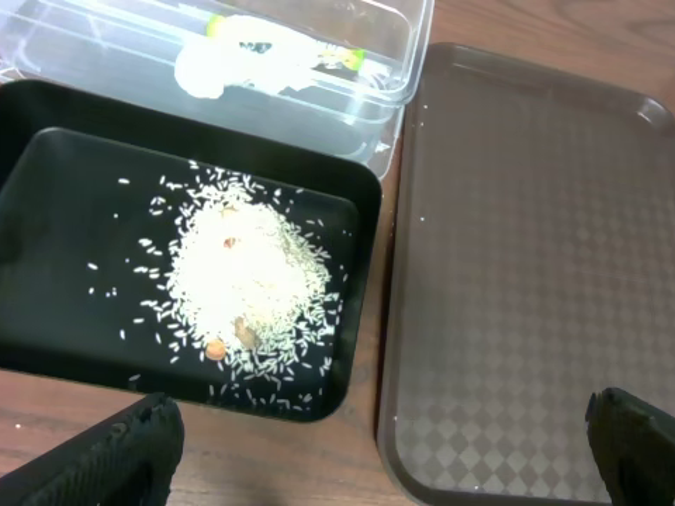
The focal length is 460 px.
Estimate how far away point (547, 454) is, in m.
0.332
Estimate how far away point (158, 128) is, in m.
0.334
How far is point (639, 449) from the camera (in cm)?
7.9
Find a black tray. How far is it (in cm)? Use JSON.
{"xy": [13, 183], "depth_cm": 31.9}
